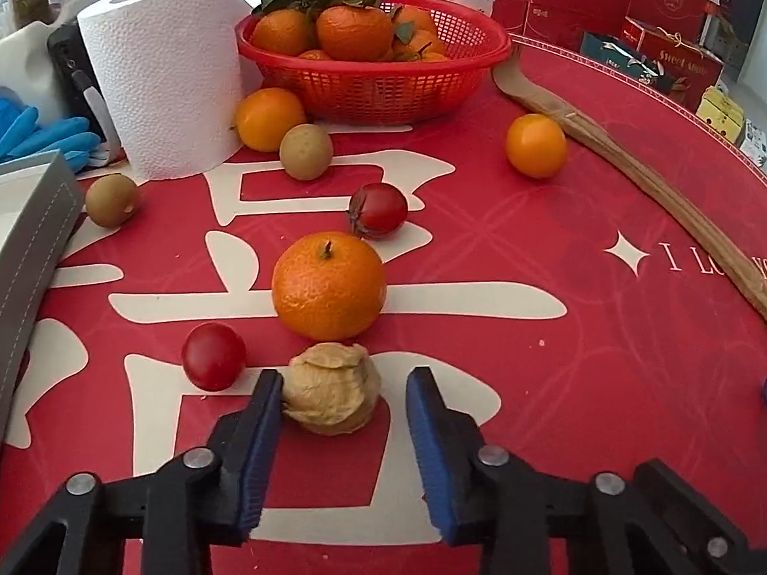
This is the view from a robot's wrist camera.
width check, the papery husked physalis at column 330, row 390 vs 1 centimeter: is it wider yes
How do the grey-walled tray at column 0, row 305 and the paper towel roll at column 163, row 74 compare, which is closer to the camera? It's the grey-walled tray.
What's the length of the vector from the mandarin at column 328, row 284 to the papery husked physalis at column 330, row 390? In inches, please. Close to 1.2 inches.
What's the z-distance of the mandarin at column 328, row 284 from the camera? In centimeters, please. Estimated at 11.9 centimeters.
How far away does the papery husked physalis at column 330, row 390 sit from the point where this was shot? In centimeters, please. 10.6 centimeters.
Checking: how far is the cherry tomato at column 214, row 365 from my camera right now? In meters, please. About 0.115 meters.
